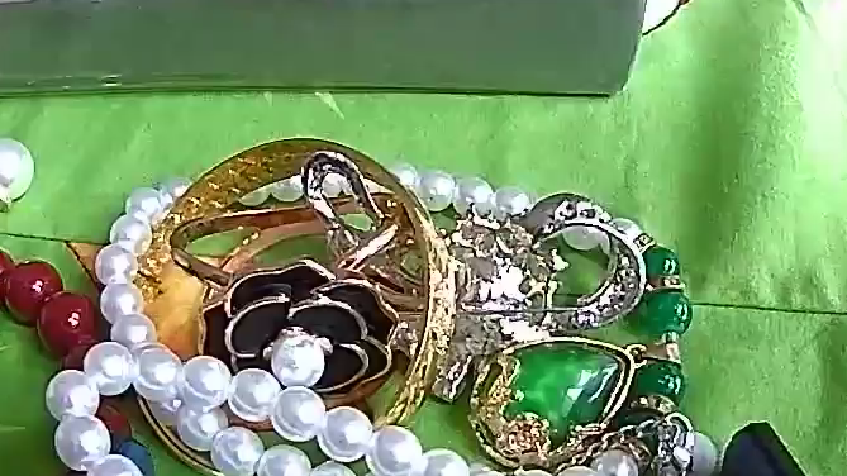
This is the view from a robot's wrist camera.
Prompt: where is the black flower relative to the camera? answer as x, y, z in meters, using x right, y down, z forward.
Response: (-0.025, 0.009, 0.114)

Prompt: Tell me the coordinates of the green stone pendant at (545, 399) in the camera's frame of reference, where the axes are x right, y down, z forward, in meters.
Response: (0.016, 0.025, 0.119)

Prompt: What is the 3D position of the pearl earring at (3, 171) relative to the camera, given as x, y, z in meters with axes x right, y down, z forward?
Response: (-0.093, -0.015, 0.147)

